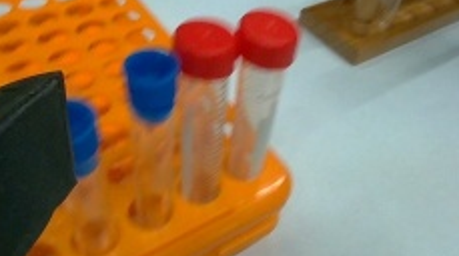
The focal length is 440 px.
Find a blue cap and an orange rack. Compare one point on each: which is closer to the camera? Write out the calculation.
Blue cap: at (153, 67), depth ≈ 12.8 cm
Orange rack: at (23, 25), depth ≈ 26.1 cm
Compare the depths: 12.8 < 26.1
Closer to the camera: blue cap
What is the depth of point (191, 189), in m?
0.173
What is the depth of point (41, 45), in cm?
24.8
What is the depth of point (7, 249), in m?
0.069
